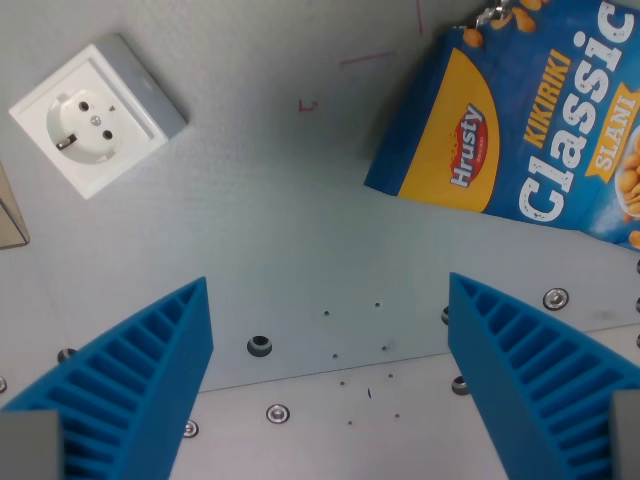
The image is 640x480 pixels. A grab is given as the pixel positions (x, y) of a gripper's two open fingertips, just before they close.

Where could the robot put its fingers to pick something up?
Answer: [[68, 45], [163, 159]]

